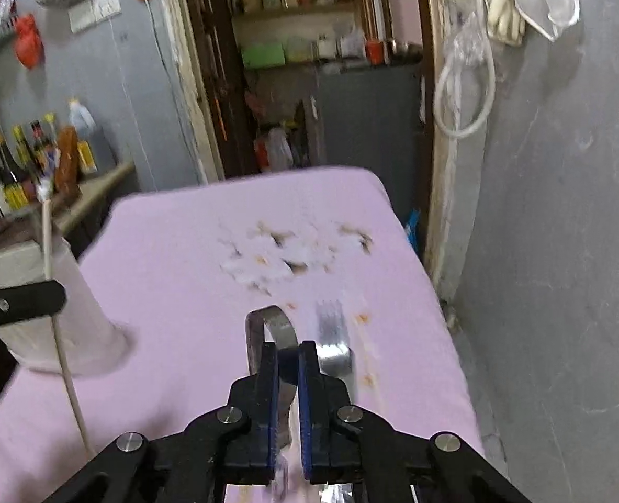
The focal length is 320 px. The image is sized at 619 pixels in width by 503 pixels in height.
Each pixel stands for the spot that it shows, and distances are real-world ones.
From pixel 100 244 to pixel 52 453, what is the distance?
0.357 metres

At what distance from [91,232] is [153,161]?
0.917 feet

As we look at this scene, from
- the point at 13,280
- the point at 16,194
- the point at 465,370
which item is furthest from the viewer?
the point at 465,370

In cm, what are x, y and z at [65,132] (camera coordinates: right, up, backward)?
(-67.9, 35.3, -67.1)

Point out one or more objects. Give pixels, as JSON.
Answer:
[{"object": "metal spoon", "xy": [274, 330]}]

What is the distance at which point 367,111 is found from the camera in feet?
3.793

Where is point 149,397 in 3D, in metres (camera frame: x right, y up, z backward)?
(-0.136, -0.125, -0.232)

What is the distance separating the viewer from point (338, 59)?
5.653 feet

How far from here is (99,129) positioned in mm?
716

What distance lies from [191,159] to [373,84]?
0.730 m

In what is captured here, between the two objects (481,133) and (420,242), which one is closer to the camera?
(481,133)

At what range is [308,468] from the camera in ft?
0.212

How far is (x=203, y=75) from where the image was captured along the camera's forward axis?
789 mm

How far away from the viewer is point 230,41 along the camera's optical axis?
139.2 cm

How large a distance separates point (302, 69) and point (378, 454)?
6.921 ft

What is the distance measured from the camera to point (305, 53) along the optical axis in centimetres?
174.1

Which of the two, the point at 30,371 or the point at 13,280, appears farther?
the point at 30,371

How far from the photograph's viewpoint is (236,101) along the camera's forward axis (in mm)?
1501
